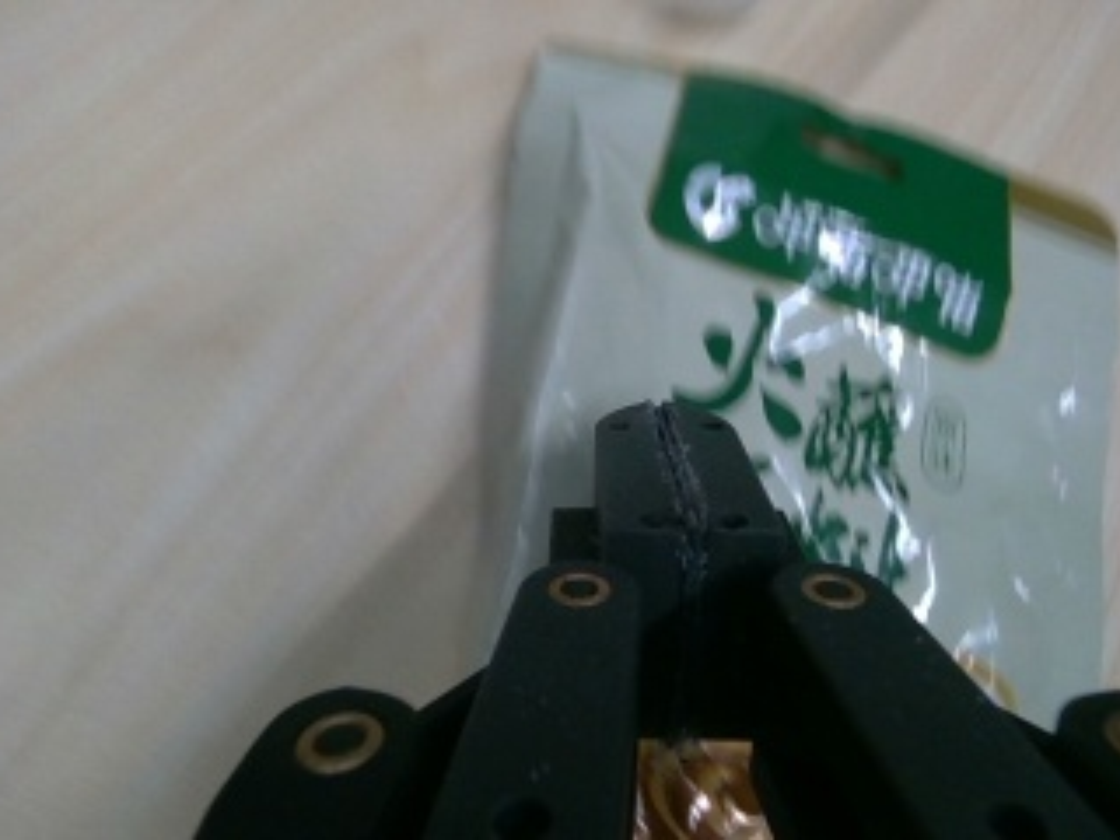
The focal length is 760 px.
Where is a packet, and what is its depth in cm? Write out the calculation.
Location: (778, 271)
Edges: (498, 316), (1104, 447)
Apparent size = √((1104 − 498)² + (447 − 316)²) = 620 px
Physical size ≈ 12.5 cm
Depth = focal length × physical size / apparent size = 760 × 12.5 / 620 = 15.3 cm
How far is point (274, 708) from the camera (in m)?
0.120
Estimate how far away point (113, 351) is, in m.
0.133
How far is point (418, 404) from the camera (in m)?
0.138
